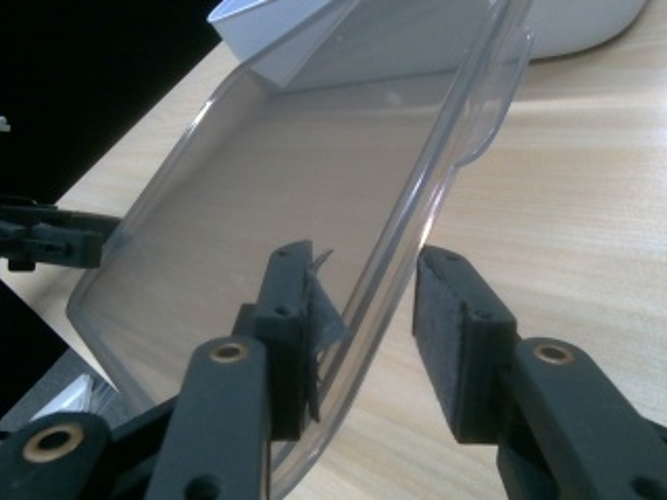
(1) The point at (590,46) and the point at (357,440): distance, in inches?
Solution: 8.9in.
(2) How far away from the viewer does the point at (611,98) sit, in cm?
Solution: 21.0cm.
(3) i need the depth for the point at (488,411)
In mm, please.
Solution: 76mm.
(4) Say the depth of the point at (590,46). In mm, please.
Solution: 237mm.
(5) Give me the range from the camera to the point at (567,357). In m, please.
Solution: 0.070m.
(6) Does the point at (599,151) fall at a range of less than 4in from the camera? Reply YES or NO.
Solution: NO.
